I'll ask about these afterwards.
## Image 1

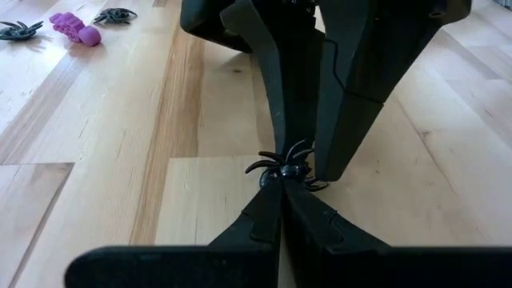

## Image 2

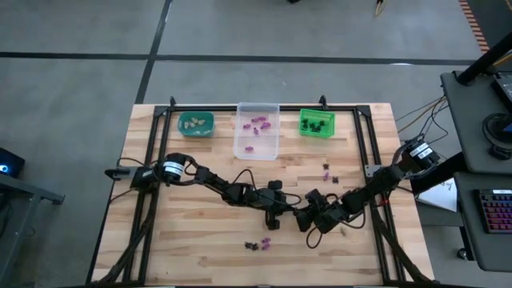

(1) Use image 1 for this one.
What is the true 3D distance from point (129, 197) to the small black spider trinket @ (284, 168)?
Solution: 2.7 inches
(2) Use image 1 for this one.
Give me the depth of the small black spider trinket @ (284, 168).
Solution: 4.5 inches
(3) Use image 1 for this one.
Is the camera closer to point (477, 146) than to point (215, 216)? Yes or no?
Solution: No
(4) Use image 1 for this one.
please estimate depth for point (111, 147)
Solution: 5.0 inches
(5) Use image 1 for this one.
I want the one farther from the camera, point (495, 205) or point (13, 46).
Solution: Point (13, 46)
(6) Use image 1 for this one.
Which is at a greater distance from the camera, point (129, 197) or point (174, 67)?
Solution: Point (174, 67)
